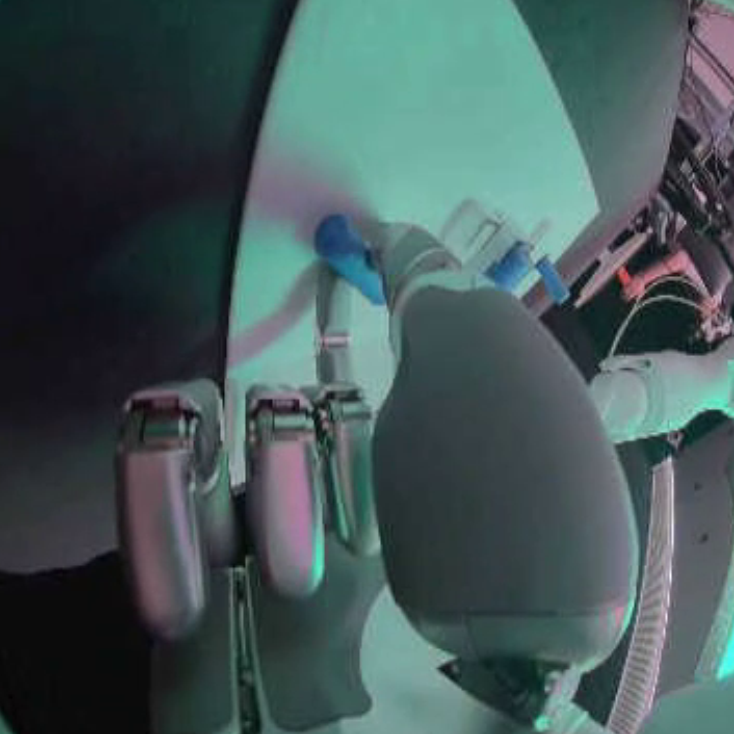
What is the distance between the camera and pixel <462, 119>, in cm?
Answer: 9.1cm.
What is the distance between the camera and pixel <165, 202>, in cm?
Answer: 6.5cm.
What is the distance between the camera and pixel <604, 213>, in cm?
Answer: 28.5cm.
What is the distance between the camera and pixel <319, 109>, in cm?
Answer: 6.7cm.
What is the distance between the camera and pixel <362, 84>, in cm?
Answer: 6.6cm.
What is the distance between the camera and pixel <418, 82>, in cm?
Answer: 7.2cm.
